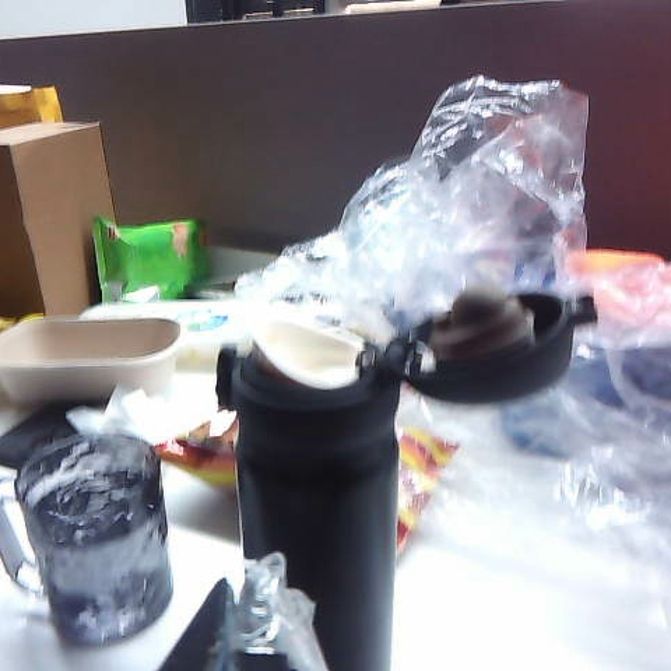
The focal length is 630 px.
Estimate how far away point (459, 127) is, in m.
0.486
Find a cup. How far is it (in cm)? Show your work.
Location: (104, 474)
Endpoints: (52, 443), (131, 632)
Apparent span = sqrt((131 - 52)^2 + (632 - 443)^2) = 205 px
Physical span: about 11.7 cm
Distance from the camera = focal length * physical span / apparent span = 630 * 11.7 / 205 = 36.0 cm
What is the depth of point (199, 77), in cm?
80.7
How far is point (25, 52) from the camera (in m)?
0.931
